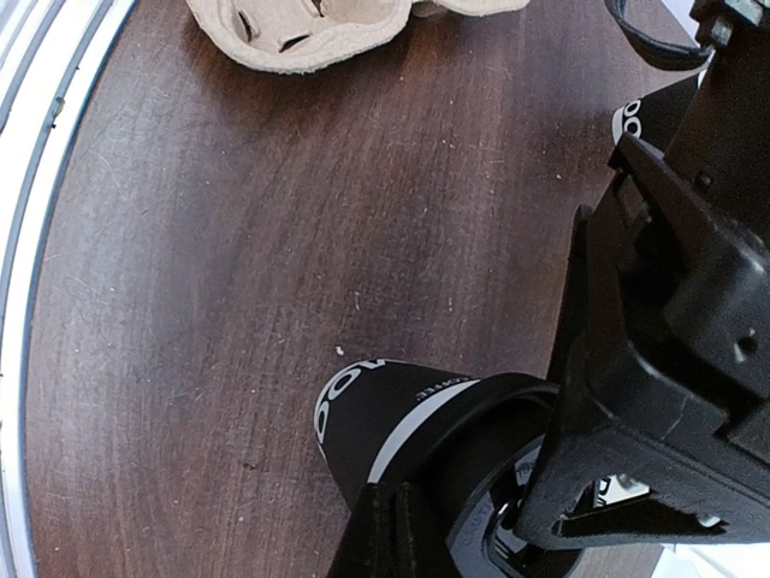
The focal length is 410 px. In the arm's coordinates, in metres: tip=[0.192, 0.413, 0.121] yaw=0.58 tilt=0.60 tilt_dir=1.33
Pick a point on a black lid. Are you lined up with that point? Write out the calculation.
Black lid: at (529, 422)
Where the gripper would land if lowered vertically: (356, 462)
Gap right in the image ≈ 0.038 m
Gap up in the image ≈ 0.017 m
Image right, in the arm's axes = (cos(yaw), sin(yaw)) = (cos(0.58), sin(0.58)) = (0.836, 0.548)
Image up, in the arm's axes = (-sin(yaw), cos(yaw)) = (-0.548, 0.836)
Move = gap right * image right + gap up * image up = 0.038 * (0.836, 0.548) + 0.017 * (-0.548, 0.836) = (0.022, 0.035) m
New position = tip + move = (0.192, 0.413) + (0.022, 0.035) = (0.214, 0.448) m
Distance to move = sqrt(0.022^2 + 0.035^2) = 0.041 m
Lined up (within 0.02 m)? 0.041 >= 0.02, so no
